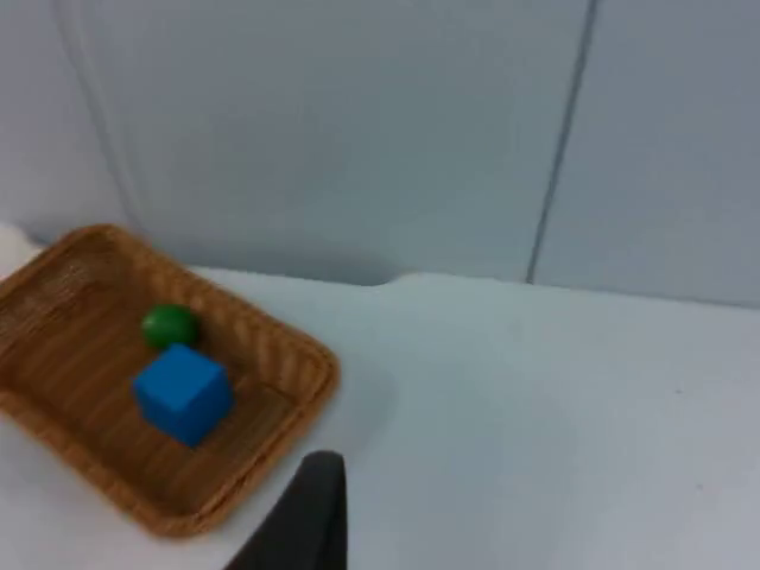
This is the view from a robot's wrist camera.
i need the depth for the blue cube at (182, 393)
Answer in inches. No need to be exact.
~21 in

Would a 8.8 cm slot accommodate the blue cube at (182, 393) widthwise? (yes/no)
Yes

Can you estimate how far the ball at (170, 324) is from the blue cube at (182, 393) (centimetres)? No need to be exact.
~9 cm

